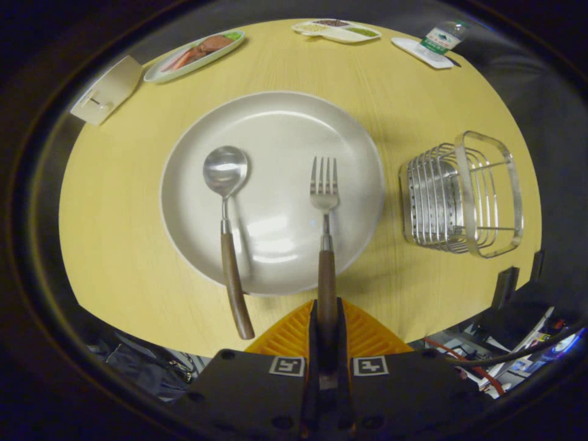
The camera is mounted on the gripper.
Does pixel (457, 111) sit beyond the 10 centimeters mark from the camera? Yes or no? Yes
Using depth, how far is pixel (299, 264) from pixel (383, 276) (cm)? Somewhere around 8.9 centimeters.
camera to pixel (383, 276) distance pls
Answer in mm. Depth: 184 millimeters.
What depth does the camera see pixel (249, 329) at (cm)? 13.7 centimeters or so.
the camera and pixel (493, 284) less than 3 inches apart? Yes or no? No
